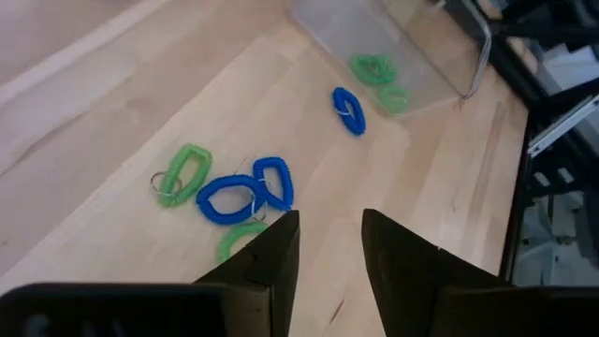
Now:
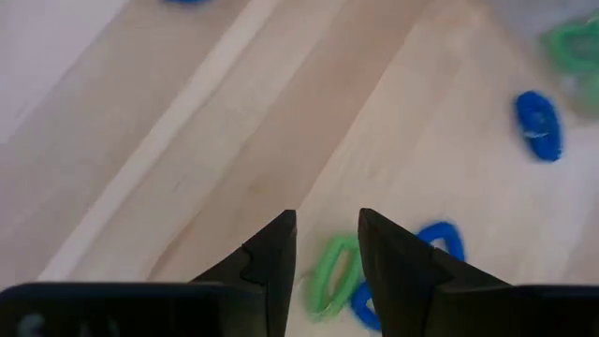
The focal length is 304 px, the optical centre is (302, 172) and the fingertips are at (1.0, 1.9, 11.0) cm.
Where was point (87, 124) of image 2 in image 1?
out of view
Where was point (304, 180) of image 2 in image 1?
[169, 109]
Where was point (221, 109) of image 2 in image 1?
[110, 55]
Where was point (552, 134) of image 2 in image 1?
[356, 115]
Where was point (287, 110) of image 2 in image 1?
[161, 65]
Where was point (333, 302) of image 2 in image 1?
[180, 195]
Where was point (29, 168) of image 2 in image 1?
out of view
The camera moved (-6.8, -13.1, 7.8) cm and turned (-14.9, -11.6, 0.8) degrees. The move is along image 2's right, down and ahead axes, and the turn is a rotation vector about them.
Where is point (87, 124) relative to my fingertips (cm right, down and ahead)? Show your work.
Match in image 1: out of view, so can't triangulate
Depth by eye: about 15.7 cm
Right of the camera = (x - centre x) * depth / focal length = (87 - 302) * 15.7 / 304 = -11.1 cm
Down from the camera = (y - centre y) * depth / focal length = (124 - 172) * 15.7 / 304 = -2.5 cm
From the fingertips = (right, down, depth) - fingertips = (-11.1, -2.5, 15.7) - (1.0, 1.9, 11.0) = (-12.1, -4.4, 4.7) cm
Would the fingertips close on that exact spot? no
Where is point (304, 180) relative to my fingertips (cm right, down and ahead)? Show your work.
Match in image 1: (169, 109)
Lens distortion: small
With the camera's turn undone = (169, 109) rotated by (14.9, 11.6, -0.8) degrees = (228, 29)
Shift in y = 29 - 180 = -151 px
Pixels from centre = 29 - 172 = -143 px
Depth = (focal length * move down - pixels from centre * move ahead) / shift = (304 * (-13.1) - (-143) * 7.8) / (-151) = (-3982.4 - (-1115.4)) / (-151) = -2867 / (-151) = 19.0 cm
Right of the camera = (x - centre x) * depth / focal length = (304 - 302) * 19.0 / 304 = 0.1 cm
Down from the camera = (y - centre y) * depth / focal length = (180 - 172) * 19.0 / 304 = 0.5 cm
From the fingertips = (right, down, depth) - fingertips = (0.1, 0.5, 19.0) - (1.0, 1.9, 11.0) = (-0.9, -1.4, 8.0) cm
Would the fingertips close on that exact spot? no
